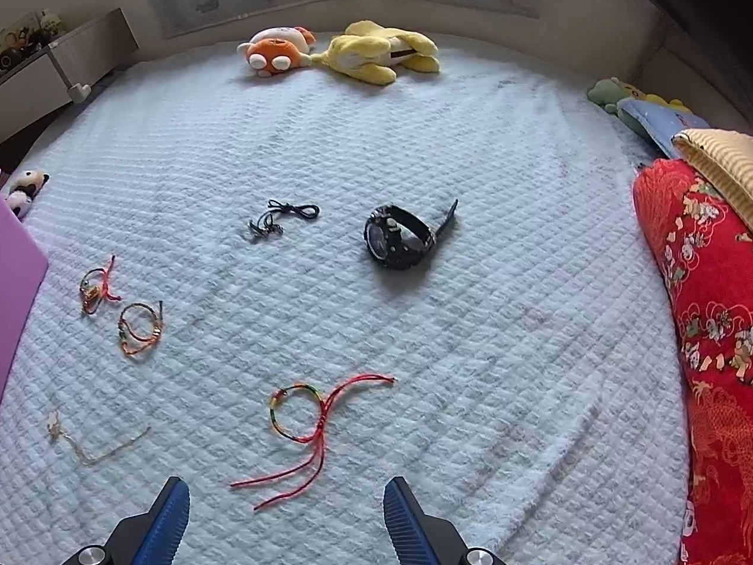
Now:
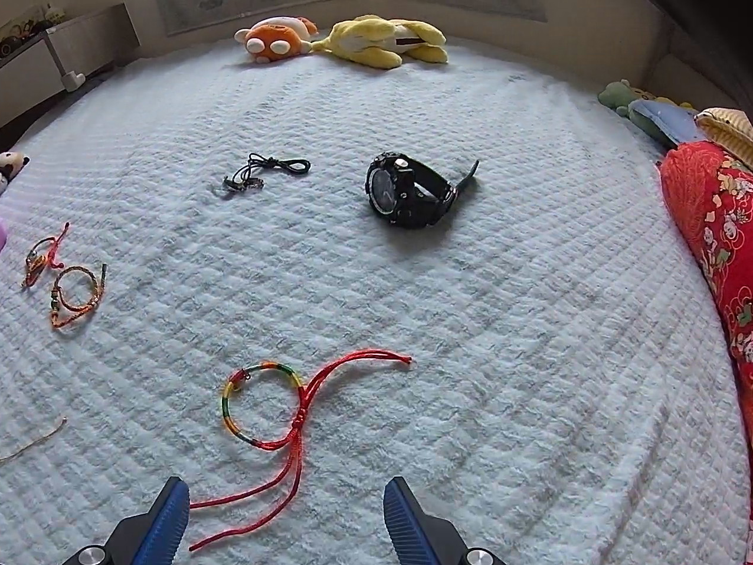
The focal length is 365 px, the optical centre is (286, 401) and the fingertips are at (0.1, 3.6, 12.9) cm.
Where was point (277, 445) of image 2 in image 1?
[308, 439]
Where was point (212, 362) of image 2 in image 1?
[259, 383]
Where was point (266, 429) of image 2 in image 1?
[300, 428]
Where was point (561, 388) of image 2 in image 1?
[501, 397]
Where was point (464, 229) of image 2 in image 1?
[440, 269]
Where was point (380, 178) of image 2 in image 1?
[375, 231]
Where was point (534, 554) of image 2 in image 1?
[477, 509]
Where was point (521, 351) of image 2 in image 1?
[474, 370]
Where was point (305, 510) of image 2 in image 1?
[327, 480]
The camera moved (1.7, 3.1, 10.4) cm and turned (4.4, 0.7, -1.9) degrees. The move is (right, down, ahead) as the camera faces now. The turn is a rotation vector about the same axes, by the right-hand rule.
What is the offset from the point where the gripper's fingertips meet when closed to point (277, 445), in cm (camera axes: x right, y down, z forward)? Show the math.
Same point in image 1: (308, 439)
Lens distortion: small
With the camera's turn undone = (308, 439) rotated by (-4.4, -0.7, 1.9) degrees = (302, 468)
Shift in x = 302 − 277 = 25 px
Pixels from centre = 302 − 286 = 16 px
Depth = (focal length × move right − pixels from centre × move ahead) / shift = (365 × 1.7 − 16 × 10.4) / 25 = (620.5 − 166.4) / 25 = 454.1 / 25 = 18.2 cm
Right of the camera = (x − centre x) × depth / focal length = (277 − 286) × 18.2 / 365 = -0.4 cm
Down from the camera = (y − centre y) × depth / focal length = (445 − 401) × 18.2 / 365 = 2.2 cm
From the fingertips = (right, down, depth) − fingertips = (-0.4, 2.2, 18.2) − (0.1, 3.6, 12.9) = (-0.5, -1.4, 5.3) cm
Between the fingers? no
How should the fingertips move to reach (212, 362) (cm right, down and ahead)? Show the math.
Same point in image 1: (259, 383)
Lens distortion: small
With the camera's turn undone = (259, 383) rotated by (-4.4, -0.7, 1.9) degrees = (255, 410)
Shift in y = 410 − 362 = 48 px
Pixels from centre = 410 − 401 = 9 px
Depth = (focal length × move down − pixels from centre × move ahead) / shift = (365 × 3.1 − 9 × 10.4) / 48 = (1131.5 − 93.6) / 48 = 1037.9 / 48 = 21.6 cm
Right of the camera = (x − centre x) × depth / focal length = (212 − 286) × 21.6 / 365 = -4.4 cm
Down from the camera = (y − centre y) × depth / focal length = (362 − 401) × 21.6 / 365 = -2.3 cm
From the fingertips = (right, down, depth) − fingertips = (-4.4, -2.3, 21.6) − (0.1, 3.6, 12.9) = (-4.5, -5.9, 8.7) cm
Between the fingers? no
